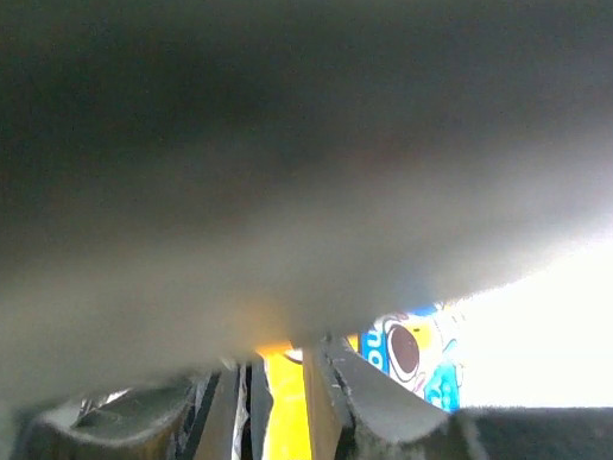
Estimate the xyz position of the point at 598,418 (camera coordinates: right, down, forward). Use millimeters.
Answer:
(19, 12, 34)

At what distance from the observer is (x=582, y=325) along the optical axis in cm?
45.3

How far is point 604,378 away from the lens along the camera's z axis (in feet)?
1.470

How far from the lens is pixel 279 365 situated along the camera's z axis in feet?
0.635

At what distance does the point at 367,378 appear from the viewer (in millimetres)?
90

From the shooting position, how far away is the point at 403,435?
0.135ft

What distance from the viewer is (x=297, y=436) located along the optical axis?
18.7 centimetres

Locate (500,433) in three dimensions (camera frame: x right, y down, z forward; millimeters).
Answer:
(12, 13, 33)

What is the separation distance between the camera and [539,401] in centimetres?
43.4

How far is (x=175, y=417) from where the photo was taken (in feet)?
0.223

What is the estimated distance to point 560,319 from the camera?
1.476 ft

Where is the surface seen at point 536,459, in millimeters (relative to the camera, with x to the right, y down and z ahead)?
(14, 14, 32)
